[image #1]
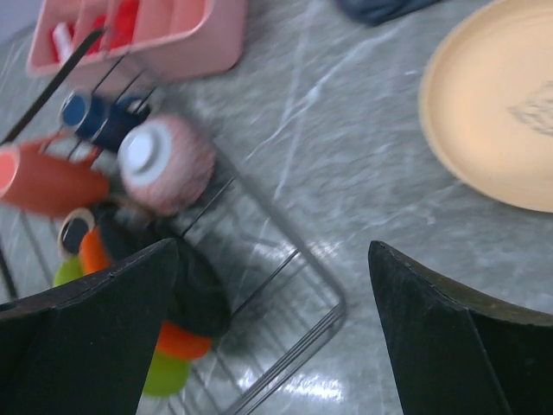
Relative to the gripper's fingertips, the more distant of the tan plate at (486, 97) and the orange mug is the orange mug.
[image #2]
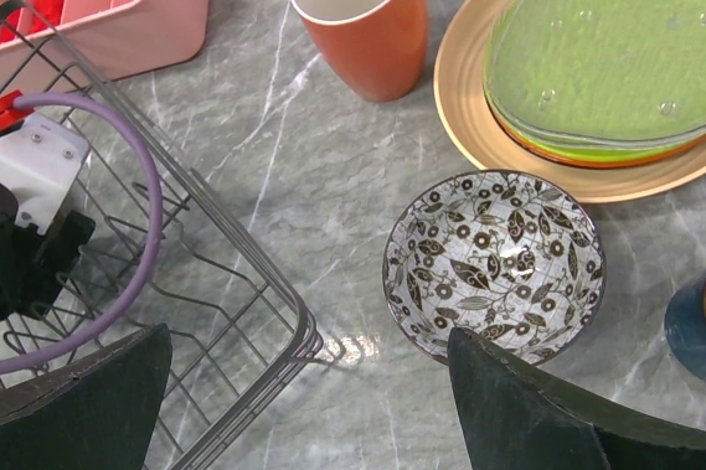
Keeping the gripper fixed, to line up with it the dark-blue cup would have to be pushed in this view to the left.
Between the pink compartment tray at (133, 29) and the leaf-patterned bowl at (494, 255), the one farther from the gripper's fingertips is the pink compartment tray.
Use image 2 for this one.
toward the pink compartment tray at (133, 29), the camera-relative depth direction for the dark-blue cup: farther
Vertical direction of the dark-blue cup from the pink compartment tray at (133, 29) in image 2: down
